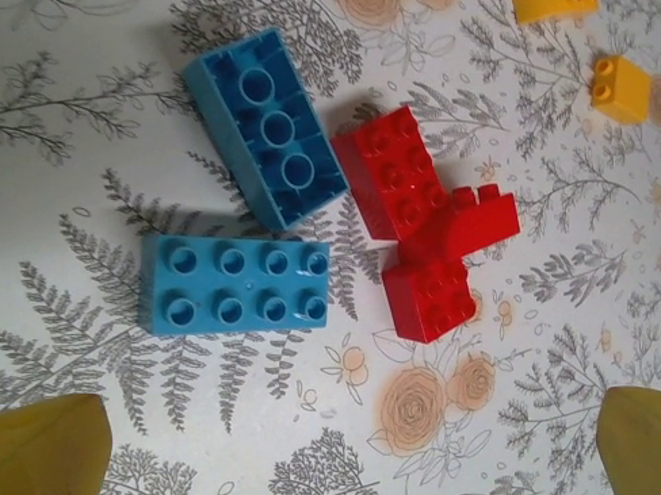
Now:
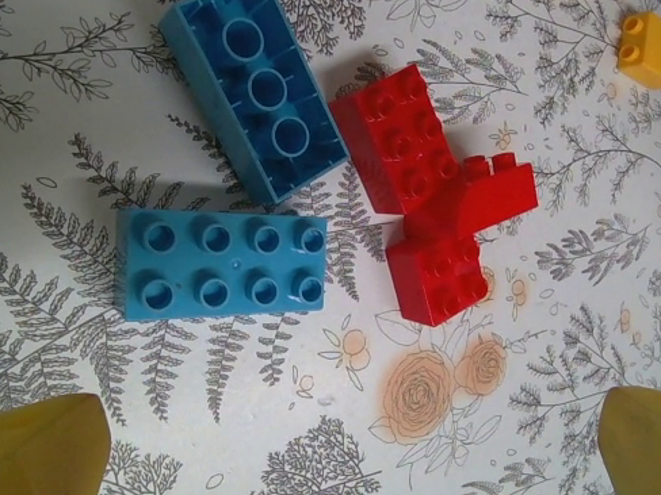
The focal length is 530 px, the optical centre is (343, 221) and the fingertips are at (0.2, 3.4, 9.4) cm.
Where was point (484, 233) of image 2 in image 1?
[471, 257]
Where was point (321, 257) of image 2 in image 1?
[324, 279]
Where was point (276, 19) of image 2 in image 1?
[286, 68]
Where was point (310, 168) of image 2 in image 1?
[314, 198]
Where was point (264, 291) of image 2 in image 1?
[274, 309]
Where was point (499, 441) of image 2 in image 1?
[489, 455]
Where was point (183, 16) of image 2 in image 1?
[205, 67]
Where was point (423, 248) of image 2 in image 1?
[416, 271]
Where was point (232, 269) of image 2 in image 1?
[246, 290]
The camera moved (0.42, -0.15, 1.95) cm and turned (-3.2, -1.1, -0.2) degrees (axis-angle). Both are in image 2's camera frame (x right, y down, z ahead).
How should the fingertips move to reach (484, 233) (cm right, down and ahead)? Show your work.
Same point in image 1: (471, 257)
Lens distortion: small
Without the rotation = (471, 257) rotated by (3.2, 1.1, 0.2) degrees = (481, 228)
Shift in y = 228 - 233 = -5 px, too small to triangulate
Depth: about 24.6 cm
Right of the camera = (x - centre x) * depth / focal length = (484 - 343) * 24.6 / 530 = 6.5 cm
Down from the camera = (y - centre y) * depth / focal length = (233 - 221) * 24.6 / 530 = 0.6 cm
From the fingertips = (right, down, depth) - fingertips = (6.5, 0.6, 24.6) - (0.2, 3.4, 9.4) = (6.3, -2.8, 15.2) cm
Would the fingertips close on that exact spot? no
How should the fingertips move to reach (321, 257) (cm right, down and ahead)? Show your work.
Same point in image 1: (324, 279)
Lens distortion: small
Without the rotation = (324, 279) rotated by (3.2, 1.1, 0.2) degrees = (334, 249)
Shift in x = 334 - 321 = 13 px
Pixels from centre = 334 - 343 = -9 px
Depth = (focal length * move right - pixels from centre * move ahead) / shift = (530 * 0.42 - (-9) * 1.95) / 13 = (222.6 - (-17.55)) / 13 = 240.15 / 13 = 18.5 cm
Right of the camera = (x - centre x) * depth / focal length = (321 - 343) * 18.5 / 530 = -0.8 cm
Down from the camera = (y - centre y) * depth / focal length = (257 - 221) * 18.5 / 530 = 1.3 cm
From the fingertips = (right, down, depth) - fingertips = (-0.8, 1.3, 18.5) - (0.2, 3.4, 9.4) = (-1.0, -2.1, 9.1) cm
Would the fingertips close on that exact spot? no
